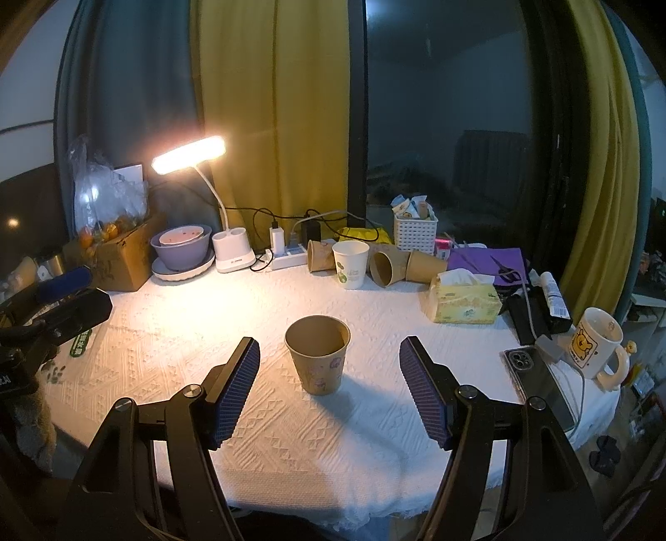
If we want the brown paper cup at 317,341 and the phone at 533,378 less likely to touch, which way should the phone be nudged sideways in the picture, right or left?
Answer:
right
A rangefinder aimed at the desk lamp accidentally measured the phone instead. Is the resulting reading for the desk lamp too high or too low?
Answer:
too low
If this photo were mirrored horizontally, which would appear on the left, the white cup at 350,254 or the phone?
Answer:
the phone
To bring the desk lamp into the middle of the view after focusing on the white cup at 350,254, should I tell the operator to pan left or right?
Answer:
left
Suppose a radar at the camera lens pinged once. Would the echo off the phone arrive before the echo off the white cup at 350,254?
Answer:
yes
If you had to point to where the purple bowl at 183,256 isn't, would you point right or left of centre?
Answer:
right
